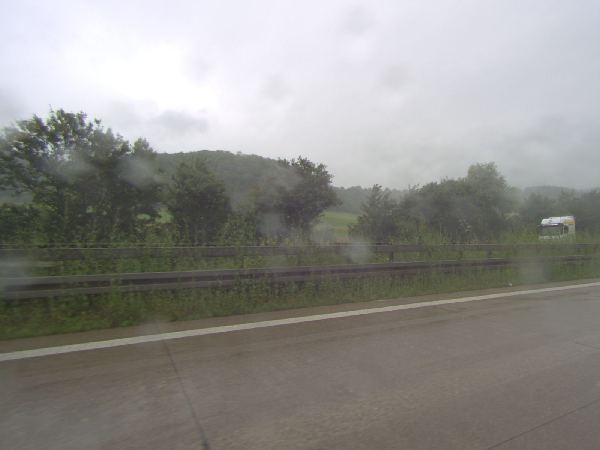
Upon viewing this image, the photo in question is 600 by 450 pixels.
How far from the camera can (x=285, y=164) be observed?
34723 millimetres

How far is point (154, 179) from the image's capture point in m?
27.9

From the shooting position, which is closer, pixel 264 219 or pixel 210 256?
pixel 210 256

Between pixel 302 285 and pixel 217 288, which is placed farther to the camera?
pixel 302 285

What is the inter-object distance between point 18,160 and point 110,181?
519 cm

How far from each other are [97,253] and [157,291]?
3.71ft

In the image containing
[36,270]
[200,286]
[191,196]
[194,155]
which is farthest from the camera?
[194,155]

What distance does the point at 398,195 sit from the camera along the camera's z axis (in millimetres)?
45746

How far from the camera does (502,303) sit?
7362 mm

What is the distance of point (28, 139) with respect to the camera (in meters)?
23.3

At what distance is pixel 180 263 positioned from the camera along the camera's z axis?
6838 millimetres

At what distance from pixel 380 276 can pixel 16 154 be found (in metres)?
24.3

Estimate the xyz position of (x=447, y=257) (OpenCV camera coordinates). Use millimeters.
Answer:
(4034, 850, 9854)

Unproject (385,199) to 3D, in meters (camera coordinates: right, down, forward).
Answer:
(8.97, -2.53, 38.35)

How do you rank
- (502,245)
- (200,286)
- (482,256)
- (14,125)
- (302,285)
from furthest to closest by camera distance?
(14,125)
(502,245)
(482,256)
(302,285)
(200,286)

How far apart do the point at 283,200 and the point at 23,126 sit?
18326 mm

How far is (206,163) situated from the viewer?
100 feet

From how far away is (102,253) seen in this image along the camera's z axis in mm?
6252

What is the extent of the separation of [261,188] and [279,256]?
26.1 metres

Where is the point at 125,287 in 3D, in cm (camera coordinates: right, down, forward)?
(-284, 98, 621)

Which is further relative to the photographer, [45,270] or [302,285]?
[302,285]

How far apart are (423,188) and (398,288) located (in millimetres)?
38331

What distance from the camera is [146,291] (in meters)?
6.49
